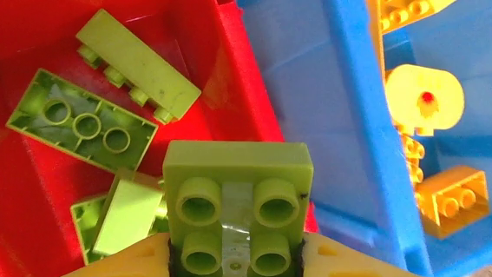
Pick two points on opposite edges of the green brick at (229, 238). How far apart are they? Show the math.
Physical span ≈ 3.2 cm
Opposite edges: (171, 237), (301, 240)
Apparent span = √((301 - 171)² + (240 - 237)²) = 130 px
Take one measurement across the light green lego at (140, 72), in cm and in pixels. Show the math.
Physical span ≈ 6.3 cm
Opposite edges: (84, 26), (186, 111)
Apparent span = √((186 - 84)² + (111 - 26)²) = 133 px
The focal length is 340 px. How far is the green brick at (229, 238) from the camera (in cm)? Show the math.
Distance = focal length · physical span / apparent span = 340 · 3.2 / 130 = 8.4 cm
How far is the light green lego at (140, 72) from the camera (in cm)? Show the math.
Distance = focal length · physical span / apparent span = 340 · 6.3 / 133 = 16.1 cm
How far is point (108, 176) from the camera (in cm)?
18.8
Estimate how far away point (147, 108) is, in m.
0.20
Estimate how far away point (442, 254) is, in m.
0.20
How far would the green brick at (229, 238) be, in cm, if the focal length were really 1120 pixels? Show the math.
Distance = focal length · physical span / apparent span = 1120 · 3.2 / 130 = 27.6 cm
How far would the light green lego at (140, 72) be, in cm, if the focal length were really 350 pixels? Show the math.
Distance = focal length · physical span / apparent span = 350 · 6.3 / 133 = 16.6 cm
